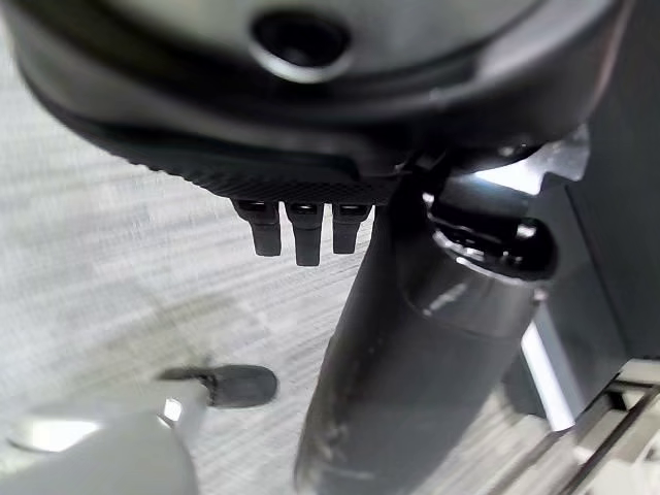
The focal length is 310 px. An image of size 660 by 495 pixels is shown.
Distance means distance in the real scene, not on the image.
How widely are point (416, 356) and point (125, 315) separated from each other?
581 millimetres

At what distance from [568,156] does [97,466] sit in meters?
0.28

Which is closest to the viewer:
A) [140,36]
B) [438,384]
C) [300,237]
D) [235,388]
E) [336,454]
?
[140,36]

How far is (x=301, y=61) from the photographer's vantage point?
1.93 inches

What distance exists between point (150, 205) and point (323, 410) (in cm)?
57.2

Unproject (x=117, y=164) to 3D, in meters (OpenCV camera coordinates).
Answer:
(-0.396, -0.165, 0.542)

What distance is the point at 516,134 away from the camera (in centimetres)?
6.1

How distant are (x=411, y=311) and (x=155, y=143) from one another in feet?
0.23

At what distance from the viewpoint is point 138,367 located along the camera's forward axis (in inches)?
20.19

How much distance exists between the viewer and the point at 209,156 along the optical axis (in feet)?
0.21

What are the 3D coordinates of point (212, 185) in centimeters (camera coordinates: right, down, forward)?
(-3.4, -1.9, 8.0)

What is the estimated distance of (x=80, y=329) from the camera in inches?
19.41

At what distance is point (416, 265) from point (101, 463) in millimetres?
240

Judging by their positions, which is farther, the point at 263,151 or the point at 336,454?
the point at 336,454

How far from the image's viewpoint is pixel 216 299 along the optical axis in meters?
0.57

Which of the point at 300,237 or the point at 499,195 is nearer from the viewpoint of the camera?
the point at 499,195

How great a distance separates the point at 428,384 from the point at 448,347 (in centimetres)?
1.5

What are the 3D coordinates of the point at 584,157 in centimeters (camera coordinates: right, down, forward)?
(5.3, -2.3, 6.9)

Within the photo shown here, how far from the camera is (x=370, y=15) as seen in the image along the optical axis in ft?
0.14

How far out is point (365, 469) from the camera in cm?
10.9

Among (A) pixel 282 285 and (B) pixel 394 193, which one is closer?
(B) pixel 394 193

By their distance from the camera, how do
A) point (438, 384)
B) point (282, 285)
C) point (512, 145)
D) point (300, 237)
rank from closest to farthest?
point (512, 145) → point (438, 384) → point (300, 237) → point (282, 285)

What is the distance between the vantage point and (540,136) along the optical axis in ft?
0.20
